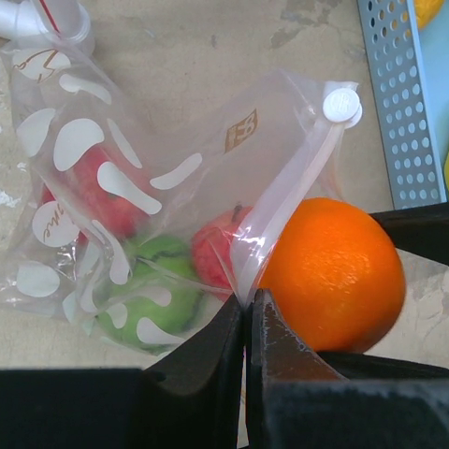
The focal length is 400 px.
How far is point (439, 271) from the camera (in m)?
0.44
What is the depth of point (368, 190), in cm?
40.5
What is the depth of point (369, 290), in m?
0.15
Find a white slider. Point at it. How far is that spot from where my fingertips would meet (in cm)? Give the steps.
Where the fingertips would meet: at (252, 294), depth ≈ 14.8 cm
White slider: at (341, 105), depth ≈ 15.4 cm
Forward = object depth - fingertip depth = 15.4 - 14.8 = 0.6 cm
Right of the fingertips ≈ 3.4 cm
Down from the fingertips ≈ -7.1 cm
Distance = sqrt(forward^2 + right^2 + down^2) = sqrt(0.6^2 + 3.4^2 + (-7.1)^2) = 7.9 cm
